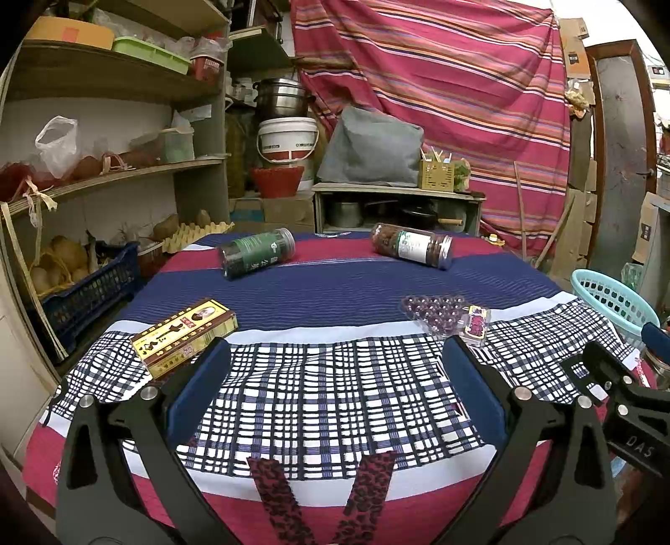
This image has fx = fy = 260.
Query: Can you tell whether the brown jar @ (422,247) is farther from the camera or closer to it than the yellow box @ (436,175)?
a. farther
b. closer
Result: b.
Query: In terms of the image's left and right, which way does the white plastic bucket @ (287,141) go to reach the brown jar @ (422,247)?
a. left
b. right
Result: b.
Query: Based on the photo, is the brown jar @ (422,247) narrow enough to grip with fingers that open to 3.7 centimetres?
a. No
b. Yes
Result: a.
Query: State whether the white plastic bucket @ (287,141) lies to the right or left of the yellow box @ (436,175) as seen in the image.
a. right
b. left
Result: b.
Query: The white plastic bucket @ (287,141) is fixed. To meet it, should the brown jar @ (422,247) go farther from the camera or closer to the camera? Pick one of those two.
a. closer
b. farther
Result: b.
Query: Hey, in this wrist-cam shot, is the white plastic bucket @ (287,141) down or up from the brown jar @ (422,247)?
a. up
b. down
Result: a.
